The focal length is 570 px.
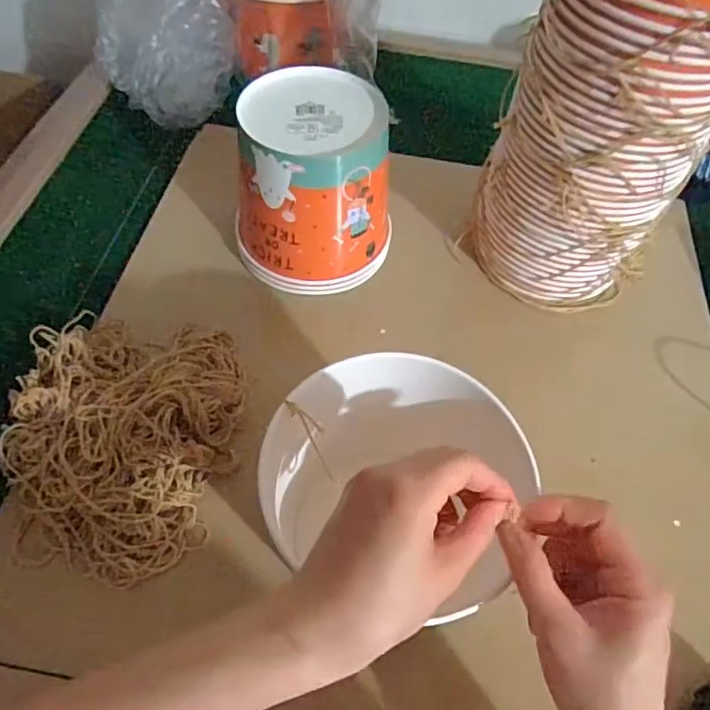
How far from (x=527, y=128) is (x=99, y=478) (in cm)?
43.5

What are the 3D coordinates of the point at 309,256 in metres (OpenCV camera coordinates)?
(-0.043, -0.092, 0.535)

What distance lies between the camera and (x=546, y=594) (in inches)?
10.77

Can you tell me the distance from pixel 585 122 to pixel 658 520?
12.79 inches

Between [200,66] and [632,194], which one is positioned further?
[200,66]

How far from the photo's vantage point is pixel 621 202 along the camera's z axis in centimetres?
47.8

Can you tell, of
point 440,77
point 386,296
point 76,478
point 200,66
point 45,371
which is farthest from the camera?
point 386,296

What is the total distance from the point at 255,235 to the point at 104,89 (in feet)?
1.177

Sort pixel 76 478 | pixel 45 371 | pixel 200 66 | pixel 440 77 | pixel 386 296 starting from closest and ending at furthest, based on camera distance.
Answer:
pixel 76 478, pixel 45 371, pixel 200 66, pixel 440 77, pixel 386 296

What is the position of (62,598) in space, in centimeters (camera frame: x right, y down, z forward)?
(-20.8, 17.3, 40.6)

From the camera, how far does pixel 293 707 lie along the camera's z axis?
1.202 feet

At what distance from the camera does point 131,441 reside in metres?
0.425

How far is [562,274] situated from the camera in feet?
1.838

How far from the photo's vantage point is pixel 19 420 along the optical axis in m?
0.435

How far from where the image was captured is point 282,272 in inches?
21.87

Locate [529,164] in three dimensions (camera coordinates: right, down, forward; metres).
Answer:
(0.151, -0.165, 0.498)

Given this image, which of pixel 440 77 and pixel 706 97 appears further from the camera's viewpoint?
pixel 440 77

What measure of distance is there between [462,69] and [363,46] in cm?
14.8

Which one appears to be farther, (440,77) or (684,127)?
(440,77)

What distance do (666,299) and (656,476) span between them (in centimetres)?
19.7

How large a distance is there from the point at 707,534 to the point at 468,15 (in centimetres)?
73.6

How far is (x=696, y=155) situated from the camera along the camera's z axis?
458 mm

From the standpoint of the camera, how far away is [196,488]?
442 millimetres
